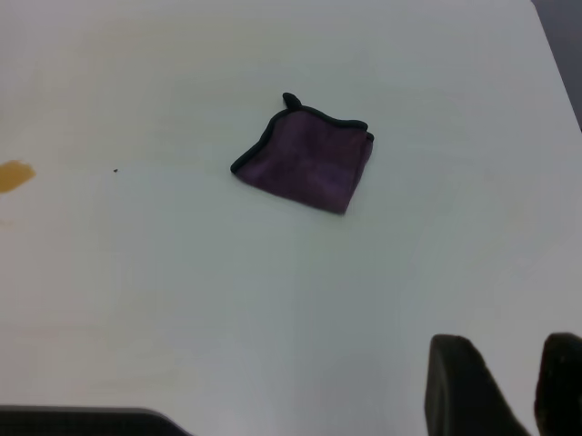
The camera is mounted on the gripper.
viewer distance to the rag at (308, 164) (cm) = 58
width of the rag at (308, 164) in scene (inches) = 5
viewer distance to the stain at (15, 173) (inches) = 23
